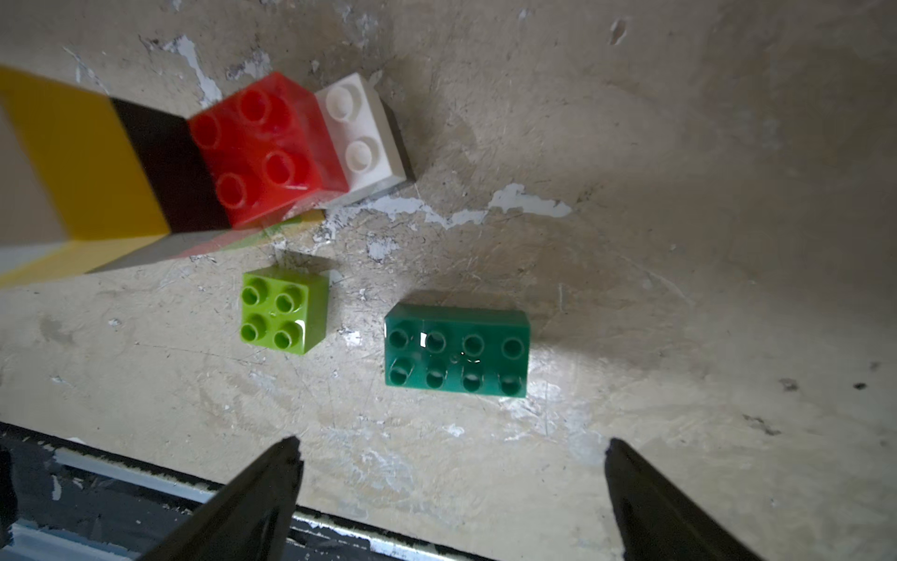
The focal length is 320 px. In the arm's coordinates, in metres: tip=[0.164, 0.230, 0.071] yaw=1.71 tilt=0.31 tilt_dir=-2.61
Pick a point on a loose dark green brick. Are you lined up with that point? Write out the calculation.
Loose dark green brick: pixel (456, 351)
Spot straight below the gripper: (460, 386)
Error right in the image: about -0.001 m
Error up in the image: about 0.013 m
Image right, in the arm's axes = (cos(yaw), sin(yaw)) = (cos(1.71), sin(1.71)) = (-0.139, 0.990)
Image up, in the arm's axes = (-sin(yaw), cos(yaw)) = (-0.990, -0.139)
Move = error right * image right + error up * image up = -0.001 * (-0.139, 0.990) + 0.013 * (-0.990, -0.139) = (-0.013, -0.003) m
New position = tip + move = (0.164, 0.230) + (-0.013, -0.003) = (0.151, 0.227) m
Distance to move = sqrt((-0.013)^2 + (-0.003)^2) = 0.013 m
Lined up (within 0.02 m)? 0.013 < 0.02, so yes
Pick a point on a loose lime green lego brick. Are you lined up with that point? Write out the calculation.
Loose lime green lego brick: pixel (283, 311)
Spot straight below the gripper: (460, 386)
Error right in the image: about -0.078 m
Error up in the image: about 0.028 m
Image right, in the arm's axes = (cos(yaw), sin(yaw)) = (cos(1.71), sin(1.71)) = (-0.139, 0.990)
Image up, in the arm's axes = (-sin(yaw), cos(yaw)) = (-0.990, -0.139)
Move = error right * image right + error up * image up = -0.078 * (-0.139, 0.990) + 0.028 * (-0.990, -0.139) = (-0.017, -0.081) m
New position = tip + move = (0.164, 0.230) + (-0.017, -0.081) = (0.147, 0.149) m
Distance to move = sqrt((-0.017)^2 + (-0.081)^2) = 0.083 m
Lined up (within 0.02 m)? 0.083 >= 0.02, so no
